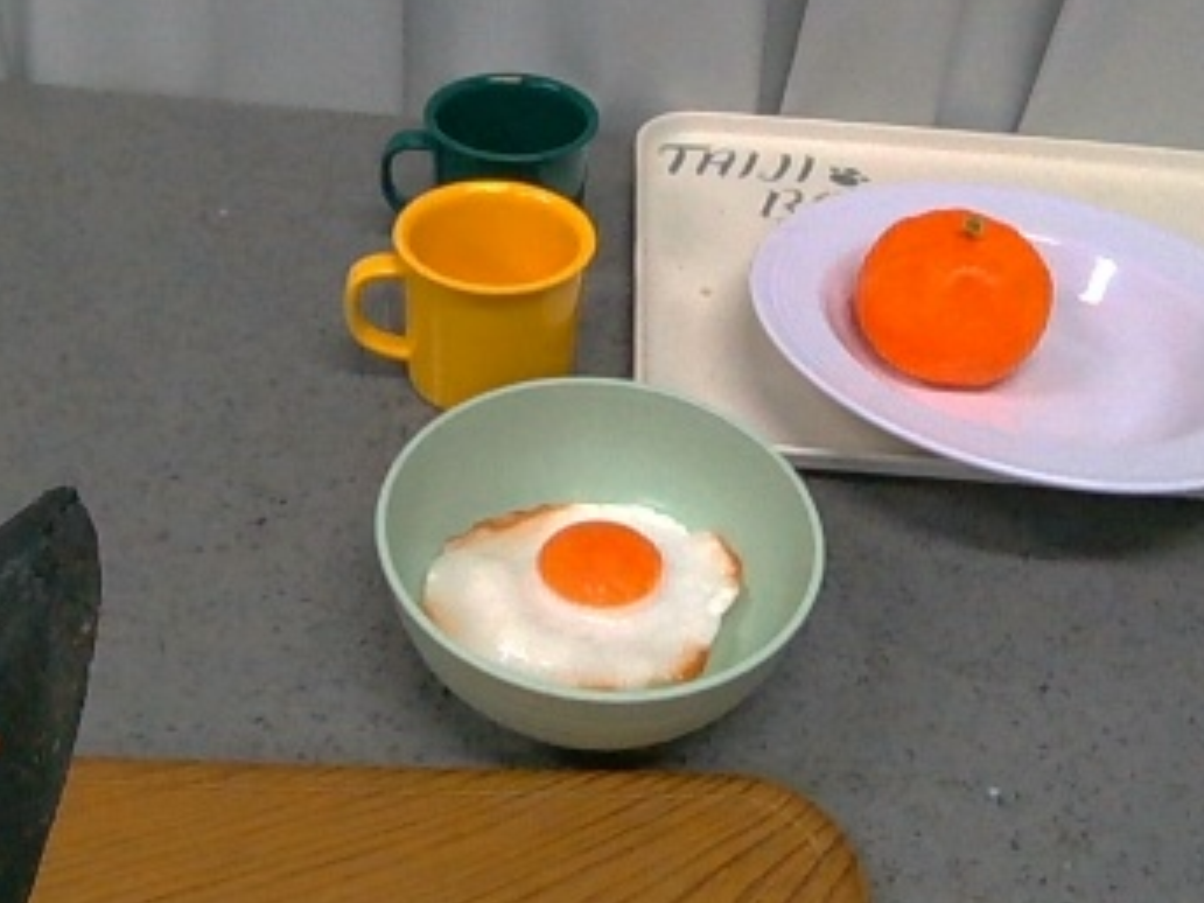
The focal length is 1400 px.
<question>Suppose the orange seen at x=950, y=292 gets flicked horizontally so it leaves the picture as soon as possible. Does it go left or right?</question>
<answer>right</answer>
<question>If a cursor that belongs on the dark green mug seen at x=523, y=127 sat on the orange seen at x=950, y=292 instead, which way would it be off, left or right?</question>
<answer>right</answer>
